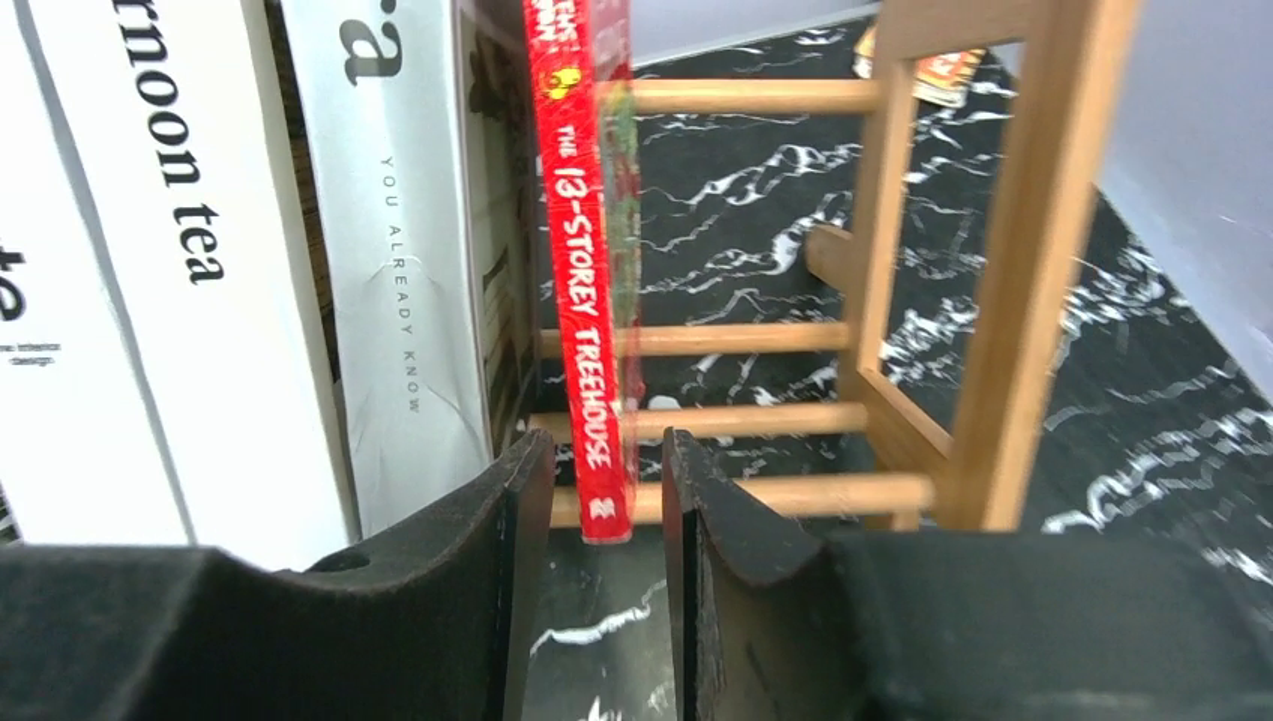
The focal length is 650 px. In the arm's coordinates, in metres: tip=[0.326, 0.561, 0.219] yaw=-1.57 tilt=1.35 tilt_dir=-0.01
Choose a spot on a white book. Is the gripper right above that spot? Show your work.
White book: at (161, 66)
Going straight down, the gripper lands at: (604, 521)
Offset right in the image ≈ -0.096 m
Offset up in the image ≈ 0.069 m
Image right, in the arm's axes = (cos(yaw), sin(yaw)) = (cos(-1.57), sin(-1.57)) = (0.001, -1.000)
Image up, in the arm's axes = (-sin(yaw), cos(yaw)) = (1.000, 0.001)
Move = offset right × image right + offset up × image up = -0.096 × (0.001, -1.000) + 0.069 × (1.000, 0.001) = (0.069, 0.096) m
Goal = tip + move = (0.326, 0.561) + (0.069, 0.096) = (0.395, 0.657) m
Distance to move = √(0.069² + 0.096²) = 0.118 m
Lined up (within 0.02 m)? 0.118 ≥ 0.02, so no
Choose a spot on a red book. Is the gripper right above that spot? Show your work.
Red book: at (590, 314)
Going straight down, the gripper lands at: (604, 521)
Offset right in the image ≈ -0.004 m
Offset up in the image ≈ 0.047 m
Image right, in the arm's axes = (cos(yaw), sin(yaw)) = (cos(-1.57), sin(-1.57)) = (0.001, -1.000)
Image up, in the arm's axes = (-sin(yaw), cos(yaw)) = (1.000, 0.001)
Move = offset right × image right + offset up × image up = -0.004 × (0.001, -1.000) + 0.047 × (1.000, 0.001) = (0.047, 0.004) m
Goal = tip + move = (0.326, 0.561) + (0.047, 0.004) = (0.373, 0.565) m
Distance to move = √(0.047² + 0.004²) = 0.047 m
Lined up (within 0.02 m)? 0.047 ≥ 0.02, so no
